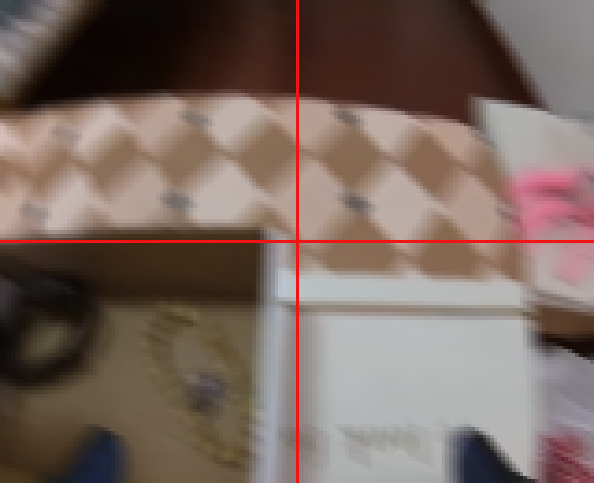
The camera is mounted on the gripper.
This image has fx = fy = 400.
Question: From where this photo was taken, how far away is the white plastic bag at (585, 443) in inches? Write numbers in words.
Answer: seventeen inches

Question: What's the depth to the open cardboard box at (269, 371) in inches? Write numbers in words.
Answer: six inches

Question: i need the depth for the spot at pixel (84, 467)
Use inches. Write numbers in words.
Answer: three inches

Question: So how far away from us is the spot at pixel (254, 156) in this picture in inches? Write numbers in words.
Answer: twelve inches

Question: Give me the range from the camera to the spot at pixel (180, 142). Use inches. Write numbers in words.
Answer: twelve inches

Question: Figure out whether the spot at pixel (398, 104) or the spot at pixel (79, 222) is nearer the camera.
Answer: the spot at pixel (79, 222)

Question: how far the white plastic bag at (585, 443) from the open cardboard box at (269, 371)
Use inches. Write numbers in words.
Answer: twenty-three inches

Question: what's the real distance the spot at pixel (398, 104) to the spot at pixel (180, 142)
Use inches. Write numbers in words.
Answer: thirty-four inches

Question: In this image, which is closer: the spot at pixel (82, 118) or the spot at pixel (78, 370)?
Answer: the spot at pixel (78, 370)

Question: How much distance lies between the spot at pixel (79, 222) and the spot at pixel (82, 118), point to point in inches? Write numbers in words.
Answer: five inches

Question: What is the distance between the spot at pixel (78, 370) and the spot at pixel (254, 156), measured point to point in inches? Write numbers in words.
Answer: eight inches

